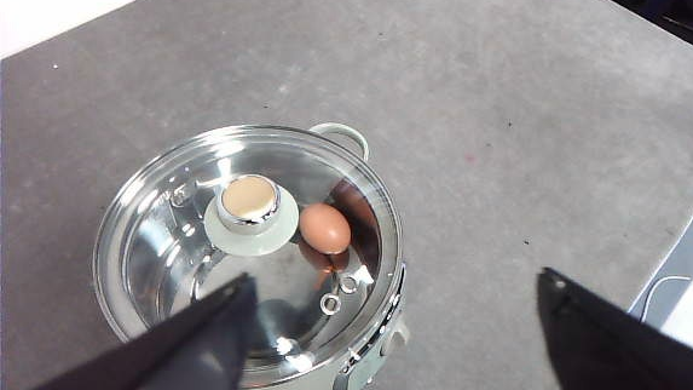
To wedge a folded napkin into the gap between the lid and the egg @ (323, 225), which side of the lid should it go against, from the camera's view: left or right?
right
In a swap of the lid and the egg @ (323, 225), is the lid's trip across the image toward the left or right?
right
